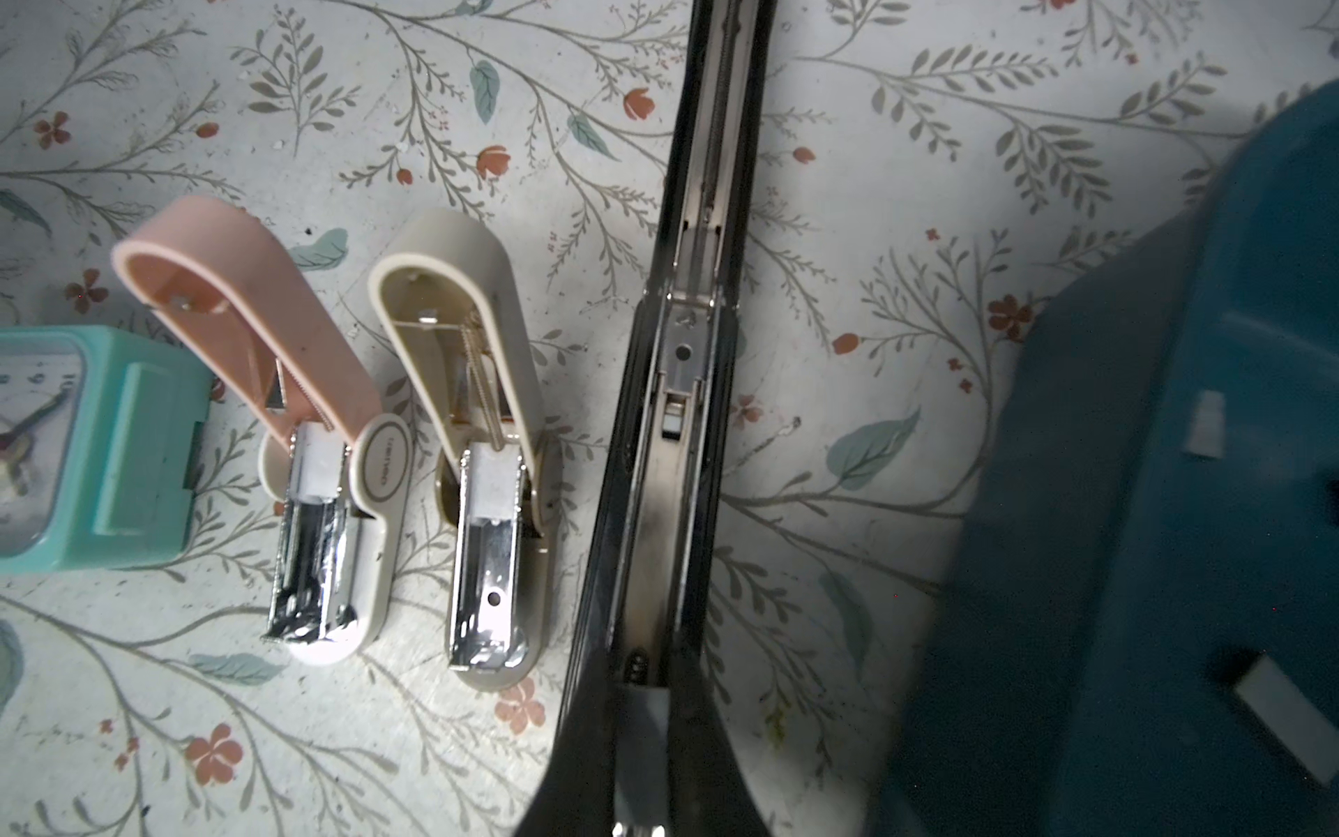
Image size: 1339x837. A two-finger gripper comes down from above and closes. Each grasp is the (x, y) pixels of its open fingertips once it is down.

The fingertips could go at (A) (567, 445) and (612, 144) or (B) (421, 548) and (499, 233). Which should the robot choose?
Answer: B

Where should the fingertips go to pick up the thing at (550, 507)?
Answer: [[399, 487], [587, 502]]

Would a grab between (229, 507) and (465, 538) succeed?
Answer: No

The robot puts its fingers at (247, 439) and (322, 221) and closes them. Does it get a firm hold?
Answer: Yes

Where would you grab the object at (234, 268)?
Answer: [[271, 506], [277, 168]]

